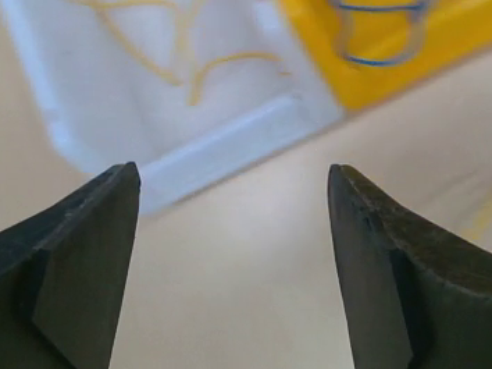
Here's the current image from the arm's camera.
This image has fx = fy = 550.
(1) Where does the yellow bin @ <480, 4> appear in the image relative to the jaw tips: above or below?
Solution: Above.
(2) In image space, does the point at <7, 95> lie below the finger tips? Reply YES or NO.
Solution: NO.
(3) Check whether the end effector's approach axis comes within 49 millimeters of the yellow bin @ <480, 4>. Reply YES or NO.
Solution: NO.
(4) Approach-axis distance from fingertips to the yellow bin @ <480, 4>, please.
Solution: Approximately 98 millimeters.
